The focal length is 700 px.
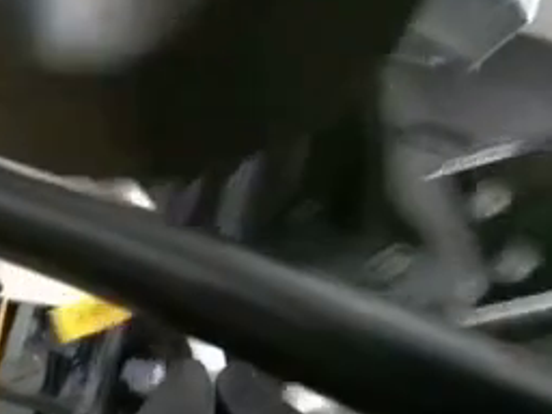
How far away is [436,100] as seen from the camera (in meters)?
3.494

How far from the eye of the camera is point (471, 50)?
10.061 ft

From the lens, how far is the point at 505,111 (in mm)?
3509

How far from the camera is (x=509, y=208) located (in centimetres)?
18.4

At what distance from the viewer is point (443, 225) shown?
0.138 metres

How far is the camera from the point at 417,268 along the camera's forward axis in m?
0.136

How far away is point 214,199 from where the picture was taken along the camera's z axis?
128 millimetres

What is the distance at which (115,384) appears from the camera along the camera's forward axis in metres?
0.260
